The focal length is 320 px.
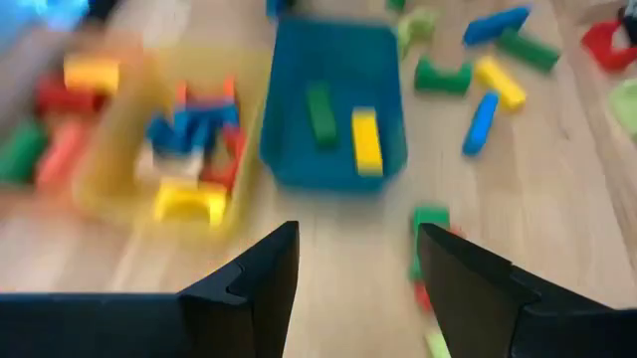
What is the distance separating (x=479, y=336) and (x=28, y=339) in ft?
0.256

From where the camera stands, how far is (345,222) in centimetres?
31.1

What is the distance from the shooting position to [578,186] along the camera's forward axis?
0.338 metres

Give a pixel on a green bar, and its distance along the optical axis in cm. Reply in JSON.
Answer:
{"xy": [318, 113], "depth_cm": 34.9}

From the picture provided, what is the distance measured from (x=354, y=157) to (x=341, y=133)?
33 millimetres

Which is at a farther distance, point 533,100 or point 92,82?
point 533,100

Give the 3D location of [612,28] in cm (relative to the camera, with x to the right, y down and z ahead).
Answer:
(38.2, -20.2, 41.9)

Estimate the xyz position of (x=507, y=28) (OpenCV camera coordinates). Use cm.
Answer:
(23.9, -19.8, 41.1)

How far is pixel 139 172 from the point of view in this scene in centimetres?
29.5

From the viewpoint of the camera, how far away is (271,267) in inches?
2.86

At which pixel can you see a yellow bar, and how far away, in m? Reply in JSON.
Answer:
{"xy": [367, 139], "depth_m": 0.333}

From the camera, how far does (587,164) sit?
35.0 centimetres

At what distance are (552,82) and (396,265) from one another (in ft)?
1.054

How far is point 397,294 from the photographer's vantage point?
283mm

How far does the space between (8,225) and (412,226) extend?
381 mm

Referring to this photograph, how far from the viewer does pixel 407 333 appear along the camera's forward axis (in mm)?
269

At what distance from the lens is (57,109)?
346 mm

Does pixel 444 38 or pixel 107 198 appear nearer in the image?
pixel 107 198

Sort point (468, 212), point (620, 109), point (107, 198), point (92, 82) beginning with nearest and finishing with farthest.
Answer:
point (107, 198) < point (468, 212) < point (92, 82) < point (620, 109)
